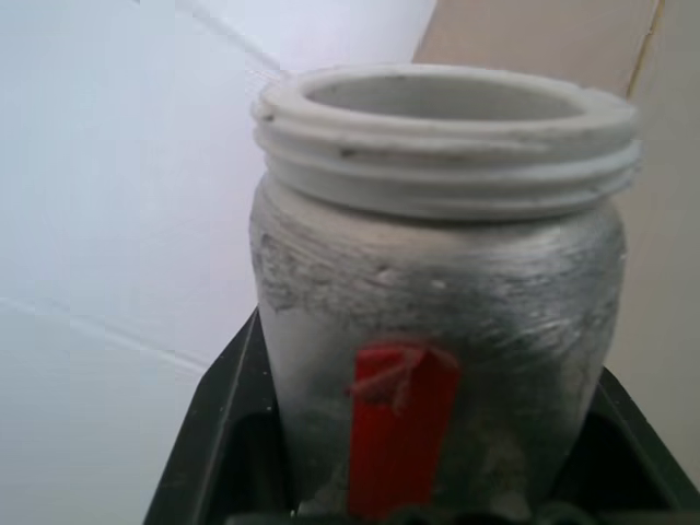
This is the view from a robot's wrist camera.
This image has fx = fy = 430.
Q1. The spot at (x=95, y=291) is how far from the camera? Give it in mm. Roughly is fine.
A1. 468 mm

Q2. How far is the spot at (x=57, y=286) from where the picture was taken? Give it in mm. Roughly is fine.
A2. 444 mm

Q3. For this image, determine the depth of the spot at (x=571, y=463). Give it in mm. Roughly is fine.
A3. 66 mm

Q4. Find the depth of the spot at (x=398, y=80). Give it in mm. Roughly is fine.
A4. 67 mm

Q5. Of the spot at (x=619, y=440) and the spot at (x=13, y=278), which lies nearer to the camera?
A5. the spot at (x=619, y=440)

